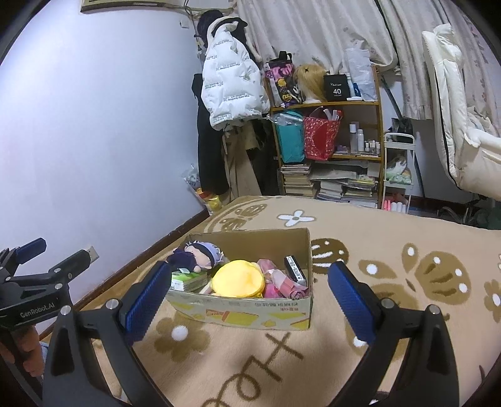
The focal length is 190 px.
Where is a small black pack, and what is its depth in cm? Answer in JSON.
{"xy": [294, 268], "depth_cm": 32.5}
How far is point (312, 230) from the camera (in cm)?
48.2
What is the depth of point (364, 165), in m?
1.03
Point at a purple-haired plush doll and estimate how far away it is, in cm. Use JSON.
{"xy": [197, 255], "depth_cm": 32.4}
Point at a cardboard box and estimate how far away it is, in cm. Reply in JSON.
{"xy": [244, 316], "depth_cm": 25.9}
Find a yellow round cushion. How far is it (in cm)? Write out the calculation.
Position in the image: (239, 278)
Edge pixels: (212, 277), (265, 280)
Span in the image = sqrt((265 - 212)^2 + (280 - 277)^2) = 53 px
Real span ≈ 8.2 cm
Distance = focal length * real span / span in the image = 190 * 8.2 / 53 = 29.4 cm
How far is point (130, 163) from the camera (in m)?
1.02
